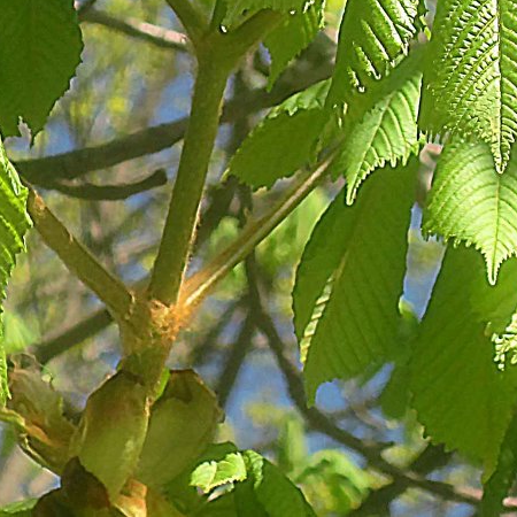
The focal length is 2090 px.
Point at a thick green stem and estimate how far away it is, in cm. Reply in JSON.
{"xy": [191, 176], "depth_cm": 37.8}
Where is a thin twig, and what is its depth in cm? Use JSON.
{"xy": [251, 238], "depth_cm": 38.0}
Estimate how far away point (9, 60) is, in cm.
39.4
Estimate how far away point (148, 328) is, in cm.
36.9
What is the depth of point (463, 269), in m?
0.391
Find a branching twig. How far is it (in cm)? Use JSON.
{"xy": [80, 261], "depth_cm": 36.9}
